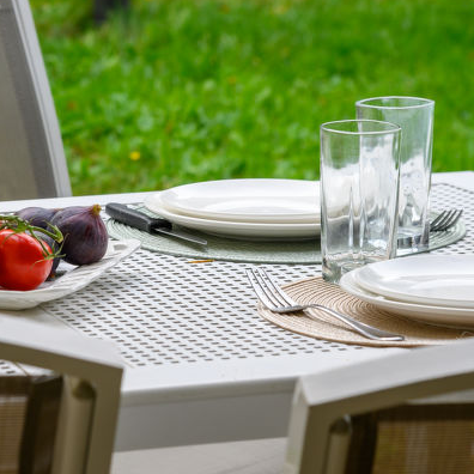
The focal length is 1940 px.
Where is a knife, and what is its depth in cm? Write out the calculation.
Position in the image: (150, 223)
Opposite edges: (105, 207), (206, 243)
Size in the image = sqrt((206 - 105)^2 + (243 - 207)^2) = 107 px
Actual size ≈ 10.7 cm
Depth = focal length * actual size / size in the image = 1940 * 10.7 / 107 = 194.0 cm
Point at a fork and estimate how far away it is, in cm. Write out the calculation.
Position in the image: (290, 305)
Opposite edges: (247, 278), (402, 339)
Size in the image = sqrt((402 - 247)^2 + (339 - 278)^2) = 167 px
Actual size ≈ 14.6 cm
Depth = focal length * actual size / size in the image = 1940 * 14.6 / 167 = 169.6 cm
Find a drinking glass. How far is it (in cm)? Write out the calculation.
Position in the image: (358, 194)
Opposite edges: (351, 269), (363, 120)
Size in the image = sqrt((363 - 351)^2 + (269 - 120)^2) = 149 px
Actual size ≈ 13.4 cm
Depth = focal length * actual size / size in the image = 1940 * 13.4 / 149 = 174.5 cm
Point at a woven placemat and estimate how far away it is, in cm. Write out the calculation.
Position in the image: (254, 247)
Opposite edges: (110, 232), (459, 239)
Size in the image = sqrt((459 - 110)^2 + (239 - 232)^2) = 349 px
Actual size ≈ 33.5 cm
Depth = focal length * actual size / size in the image = 1940 * 33.5 / 349 = 186.2 cm
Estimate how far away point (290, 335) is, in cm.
160.3
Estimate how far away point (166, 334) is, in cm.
160.0
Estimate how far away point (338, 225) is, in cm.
174.7
